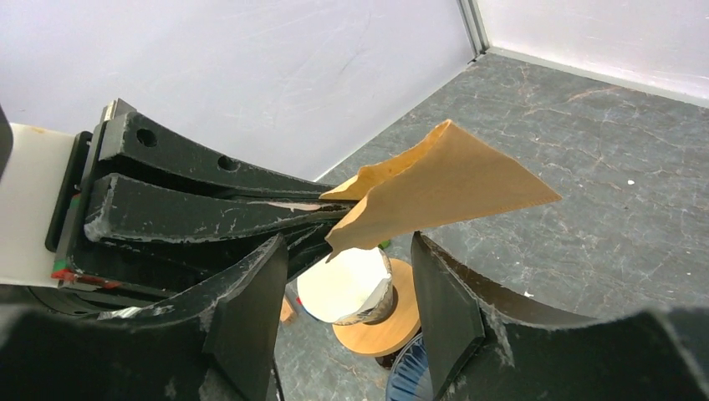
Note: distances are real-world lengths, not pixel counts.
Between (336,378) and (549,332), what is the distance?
0.50 m

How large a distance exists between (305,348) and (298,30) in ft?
1.97

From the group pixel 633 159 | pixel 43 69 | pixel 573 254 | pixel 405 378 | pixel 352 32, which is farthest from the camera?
pixel 352 32

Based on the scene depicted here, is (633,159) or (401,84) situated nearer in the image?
(633,159)

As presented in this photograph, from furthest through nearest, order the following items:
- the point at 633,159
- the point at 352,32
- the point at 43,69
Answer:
the point at 352,32
the point at 43,69
the point at 633,159

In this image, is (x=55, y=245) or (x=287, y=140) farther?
(x=287, y=140)

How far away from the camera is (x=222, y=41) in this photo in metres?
0.69

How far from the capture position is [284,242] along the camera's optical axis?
0.452 ft

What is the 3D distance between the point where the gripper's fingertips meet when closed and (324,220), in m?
0.02

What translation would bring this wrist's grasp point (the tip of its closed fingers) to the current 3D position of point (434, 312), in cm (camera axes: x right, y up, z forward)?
(2.6, -1.7, -4.1)

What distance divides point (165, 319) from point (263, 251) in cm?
5.7

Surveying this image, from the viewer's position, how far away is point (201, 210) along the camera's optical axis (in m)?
0.14

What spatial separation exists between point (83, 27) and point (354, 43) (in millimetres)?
495

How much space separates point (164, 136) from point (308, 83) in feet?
2.28

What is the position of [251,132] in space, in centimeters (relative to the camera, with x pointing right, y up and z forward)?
(-22.6, 15.4, 80.3)

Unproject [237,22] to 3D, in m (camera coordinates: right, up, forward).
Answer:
(-0.221, 0.343, 0.685)

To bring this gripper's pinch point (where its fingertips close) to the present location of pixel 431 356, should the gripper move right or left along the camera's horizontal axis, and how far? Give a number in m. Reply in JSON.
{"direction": "right", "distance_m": 0.026}

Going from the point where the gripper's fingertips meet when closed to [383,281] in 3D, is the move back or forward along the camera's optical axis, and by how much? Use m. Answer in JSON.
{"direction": "forward", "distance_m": 0.196}

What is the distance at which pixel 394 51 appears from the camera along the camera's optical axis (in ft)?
2.71

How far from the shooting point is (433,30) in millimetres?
835

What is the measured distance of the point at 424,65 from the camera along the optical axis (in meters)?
0.87

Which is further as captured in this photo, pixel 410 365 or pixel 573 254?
pixel 573 254

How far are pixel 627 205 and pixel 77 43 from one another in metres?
0.88

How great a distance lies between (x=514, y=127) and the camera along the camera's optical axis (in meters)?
0.63

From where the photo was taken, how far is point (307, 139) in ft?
2.82

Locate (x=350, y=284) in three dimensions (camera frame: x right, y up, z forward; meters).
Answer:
(-0.002, -0.083, 0.361)

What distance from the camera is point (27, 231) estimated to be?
0.12 meters
